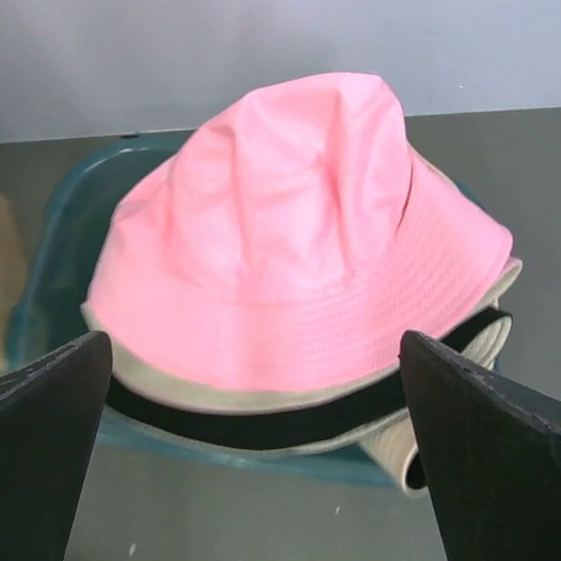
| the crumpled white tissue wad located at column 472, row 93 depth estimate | No crumpled white tissue wad in this image. |
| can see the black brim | Y. |
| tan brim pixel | column 163, row 386 |
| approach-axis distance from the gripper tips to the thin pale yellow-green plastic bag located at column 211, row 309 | Not in the image. |
